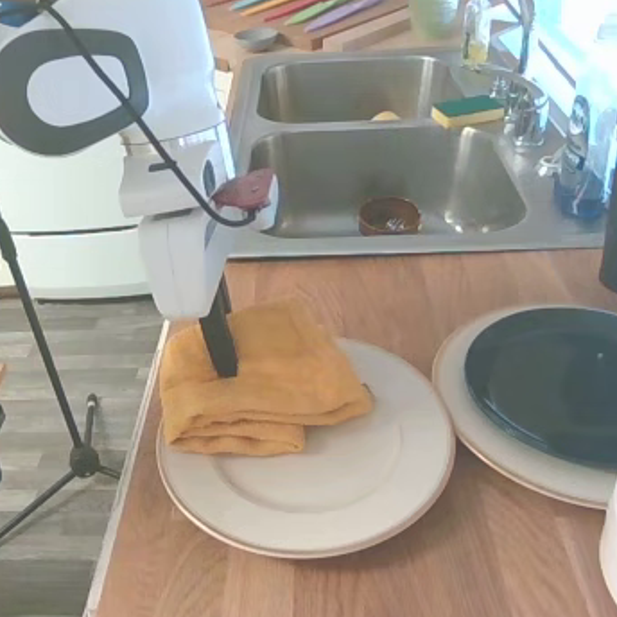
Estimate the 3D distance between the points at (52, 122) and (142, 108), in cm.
6.5
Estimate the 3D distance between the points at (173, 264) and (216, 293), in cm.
9.5
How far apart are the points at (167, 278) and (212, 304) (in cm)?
9.9
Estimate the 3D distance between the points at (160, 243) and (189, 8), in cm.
17.3
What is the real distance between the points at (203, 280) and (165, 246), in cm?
3.7
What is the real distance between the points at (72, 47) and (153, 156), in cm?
10.1
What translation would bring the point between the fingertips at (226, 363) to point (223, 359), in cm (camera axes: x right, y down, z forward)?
-0.3, -0.5, -1.1
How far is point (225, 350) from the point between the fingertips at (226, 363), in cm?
2.2
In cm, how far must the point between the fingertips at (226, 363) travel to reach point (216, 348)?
2.5
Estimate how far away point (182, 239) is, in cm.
49.8
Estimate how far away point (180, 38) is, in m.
0.508
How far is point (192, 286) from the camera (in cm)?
50.3
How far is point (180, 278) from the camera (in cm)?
50.3
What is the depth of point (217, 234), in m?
0.591
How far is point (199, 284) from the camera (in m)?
0.503
